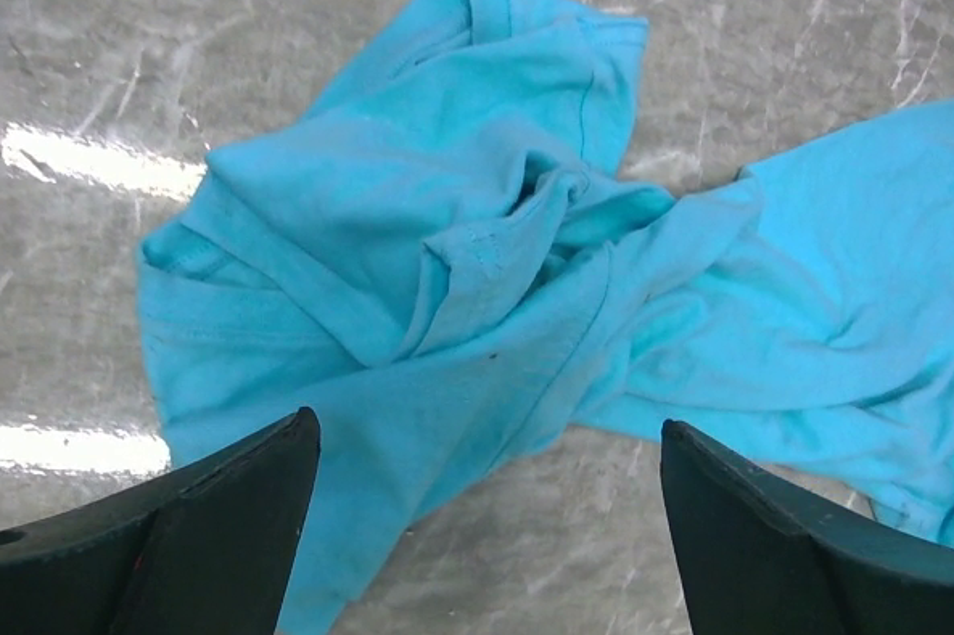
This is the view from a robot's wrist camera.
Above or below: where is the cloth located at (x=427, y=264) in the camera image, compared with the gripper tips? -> above
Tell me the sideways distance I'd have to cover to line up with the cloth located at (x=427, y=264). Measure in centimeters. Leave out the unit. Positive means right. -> -2.3
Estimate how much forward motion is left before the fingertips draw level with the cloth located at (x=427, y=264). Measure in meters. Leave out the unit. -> 0.073
